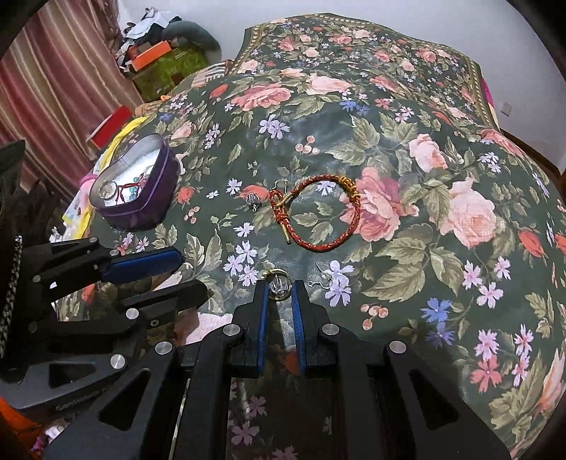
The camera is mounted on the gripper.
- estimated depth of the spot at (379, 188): 14cm
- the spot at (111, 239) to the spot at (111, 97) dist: 179cm
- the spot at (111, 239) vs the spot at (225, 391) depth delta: 12cm
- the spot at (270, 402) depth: 9cm
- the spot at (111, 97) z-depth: 108cm
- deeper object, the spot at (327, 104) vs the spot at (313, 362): the spot at (327, 104)
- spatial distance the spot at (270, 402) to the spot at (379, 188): 15cm
